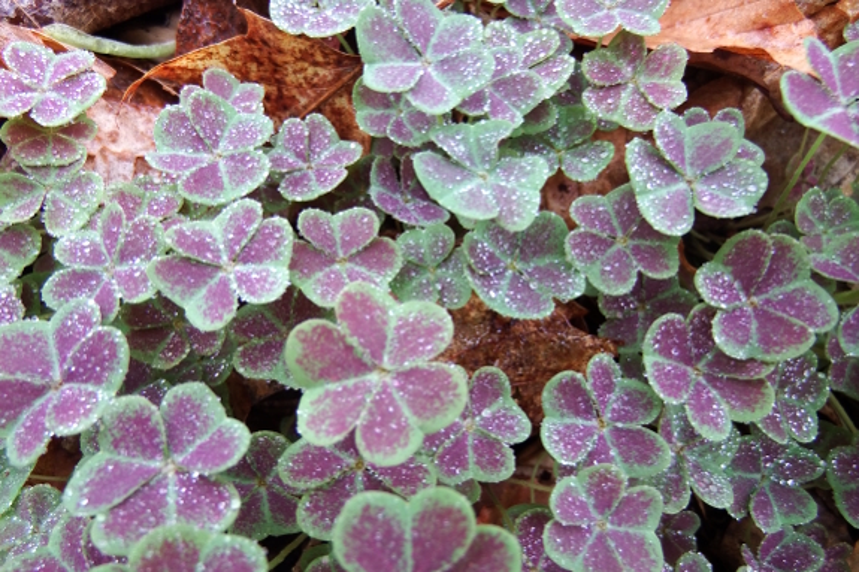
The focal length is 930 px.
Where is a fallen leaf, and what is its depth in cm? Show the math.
Position in the image: (278, 72)
Endpoints: (156, 66), (350, 90)
Apparent span = √((350 − 156)² + (90 − 66)²) = 195 px
True span ≈ 3.3 cm
Distance from the camera = focal length × true span / apparent span = 930 × 3.3 / 195 = 15.7 cm
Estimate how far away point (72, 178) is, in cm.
14.6
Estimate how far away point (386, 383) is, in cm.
11.2
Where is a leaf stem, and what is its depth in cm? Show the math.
Position in the image: (794, 179)
Endpoints: (765, 227), (823, 133)
Apparent span = √((823 − 765)² + (227 − 133)²) = 110 px
True span ≈ 1.8 cm
Distance from the camera = focal length × true span / apparent span = 930 × 1.8 / 110 = 15.2 cm
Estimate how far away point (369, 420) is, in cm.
11.0
